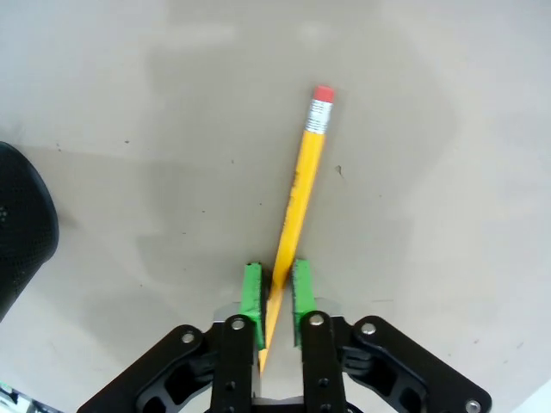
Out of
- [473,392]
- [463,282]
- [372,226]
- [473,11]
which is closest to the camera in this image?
[473,392]

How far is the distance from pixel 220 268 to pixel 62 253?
0.306 ft

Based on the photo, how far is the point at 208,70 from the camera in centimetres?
10.6

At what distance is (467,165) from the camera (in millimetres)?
126

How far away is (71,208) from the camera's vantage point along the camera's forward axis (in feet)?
0.437

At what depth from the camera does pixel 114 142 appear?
11.8cm

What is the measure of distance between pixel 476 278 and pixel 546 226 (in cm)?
6.0

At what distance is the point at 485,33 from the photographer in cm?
9.5

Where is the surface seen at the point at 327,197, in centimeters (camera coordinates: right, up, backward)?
(2.2, 0.7, -13.3)

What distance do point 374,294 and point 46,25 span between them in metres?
0.210

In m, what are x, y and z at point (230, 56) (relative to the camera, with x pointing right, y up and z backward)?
(-0.017, 0.058, -0.104)

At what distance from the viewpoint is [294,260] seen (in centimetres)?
14.7

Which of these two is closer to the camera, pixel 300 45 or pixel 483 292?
pixel 300 45

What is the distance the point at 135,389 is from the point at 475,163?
0.529 ft

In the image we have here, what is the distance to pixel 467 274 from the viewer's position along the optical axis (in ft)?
0.524

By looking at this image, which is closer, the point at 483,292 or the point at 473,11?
the point at 473,11

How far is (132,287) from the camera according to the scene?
158 mm

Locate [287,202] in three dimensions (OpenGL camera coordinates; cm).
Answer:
(0.5, 0.5, -13.4)

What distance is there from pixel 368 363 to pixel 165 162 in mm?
109

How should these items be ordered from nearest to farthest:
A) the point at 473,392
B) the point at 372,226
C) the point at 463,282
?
the point at 473,392 → the point at 372,226 → the point at 463,282

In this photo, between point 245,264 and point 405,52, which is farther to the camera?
point 245,264

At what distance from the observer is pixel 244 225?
139mm

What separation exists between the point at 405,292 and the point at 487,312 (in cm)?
8.3
